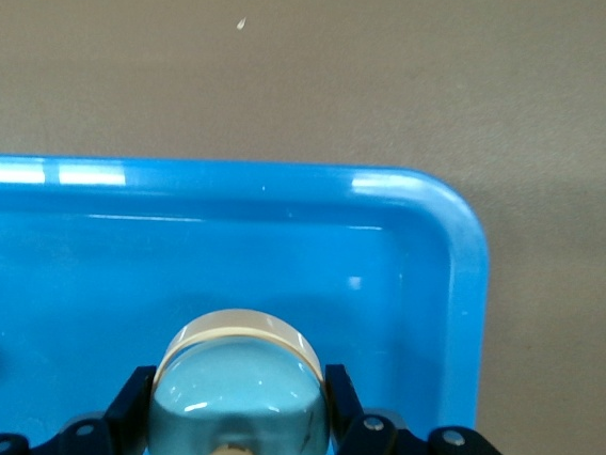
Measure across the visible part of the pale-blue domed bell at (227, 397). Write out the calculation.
Actual size ≈ 5.3 cm
Edge pixels: (150, 397), (325, 397)
Size in pixels = 325 - 150 = 175 px
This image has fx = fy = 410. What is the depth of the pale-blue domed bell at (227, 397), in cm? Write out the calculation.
Depth = focal length × actual size / size in pixels = 410 × 5.3 / 175 = 12.4 cm
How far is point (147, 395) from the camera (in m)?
0.14
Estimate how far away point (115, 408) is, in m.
0.12
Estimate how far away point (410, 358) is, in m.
0.17
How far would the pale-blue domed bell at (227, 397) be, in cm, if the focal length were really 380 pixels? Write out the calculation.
Depth = focal length × actual size / size in pixels = 380 × 5.3 / 175 = 11.5 cm
